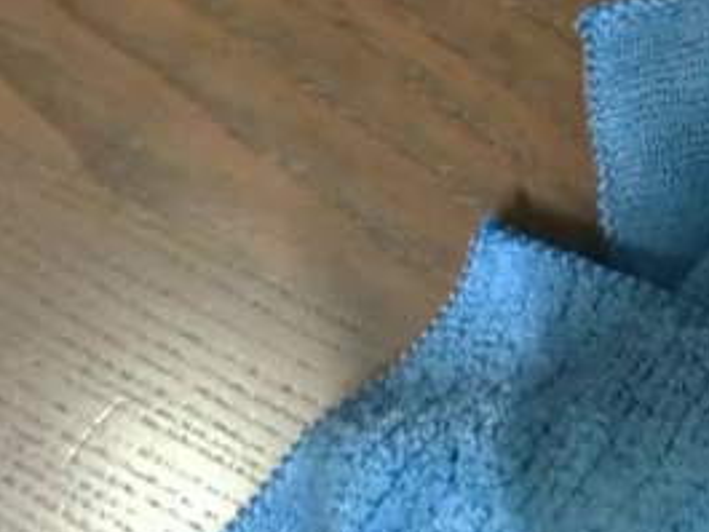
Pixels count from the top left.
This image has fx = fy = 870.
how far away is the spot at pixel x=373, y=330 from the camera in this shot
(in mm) Roughly 164 mm from the viewpoint.
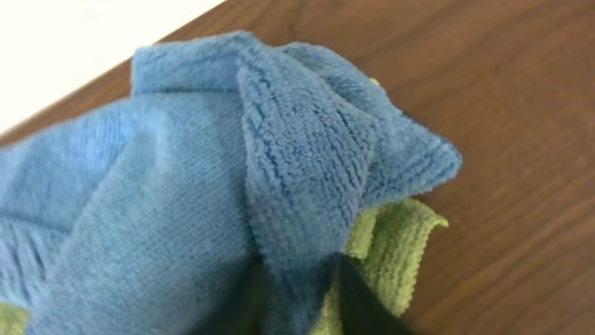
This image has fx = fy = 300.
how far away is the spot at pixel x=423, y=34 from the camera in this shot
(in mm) Roughly 169 mm from the viewpoint.
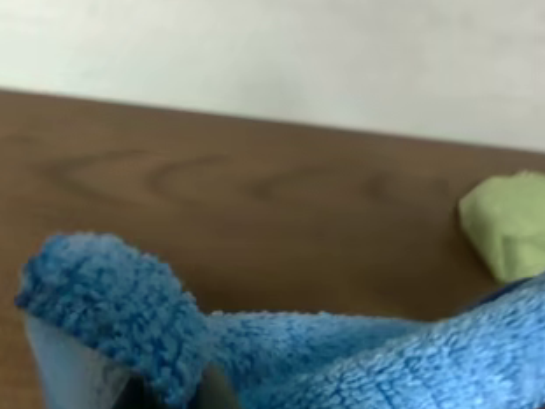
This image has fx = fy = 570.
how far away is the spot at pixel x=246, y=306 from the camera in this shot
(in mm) Roughly 472 mm from the viewpoint.
